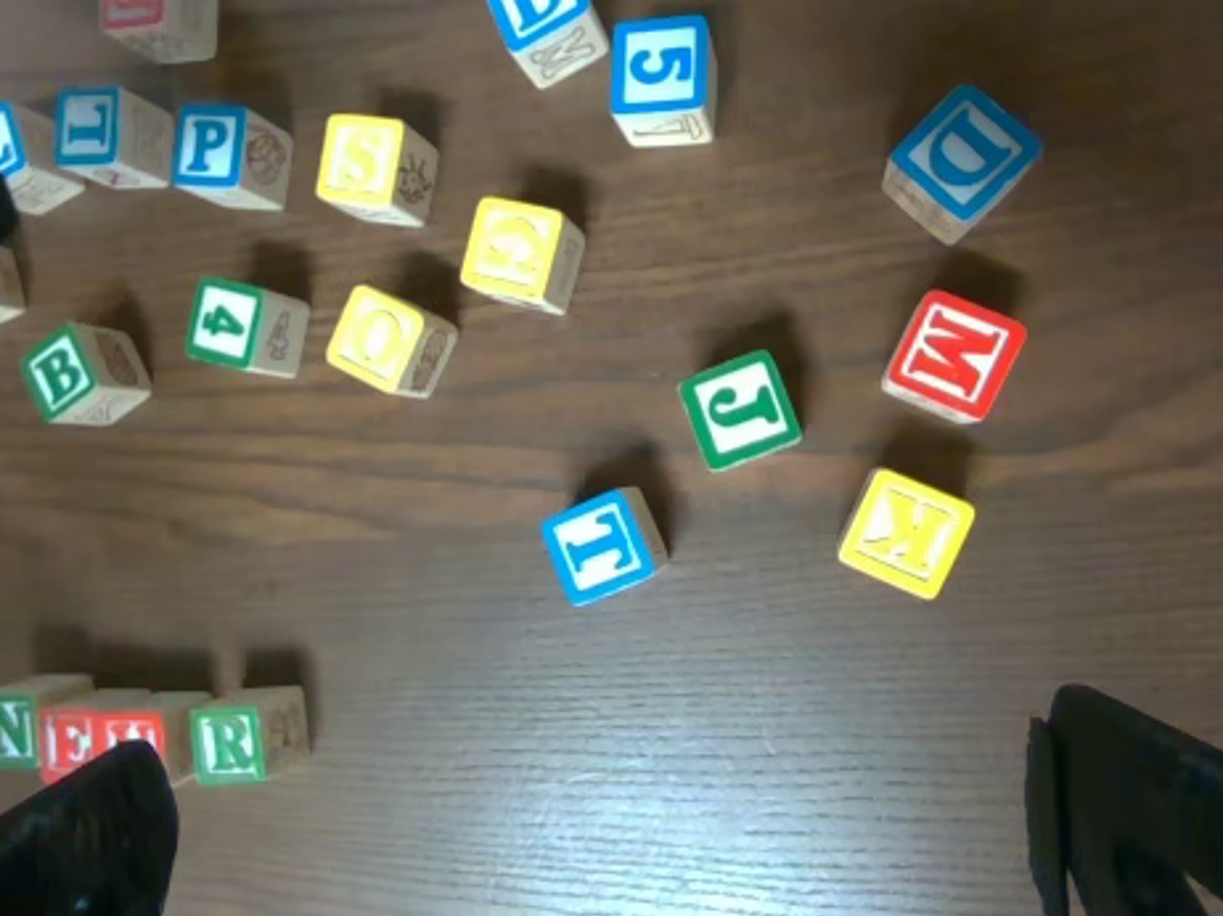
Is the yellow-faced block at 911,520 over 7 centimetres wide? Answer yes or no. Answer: no
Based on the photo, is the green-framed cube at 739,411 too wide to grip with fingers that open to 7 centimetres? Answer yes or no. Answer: no
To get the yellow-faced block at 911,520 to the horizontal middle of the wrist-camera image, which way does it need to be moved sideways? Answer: left
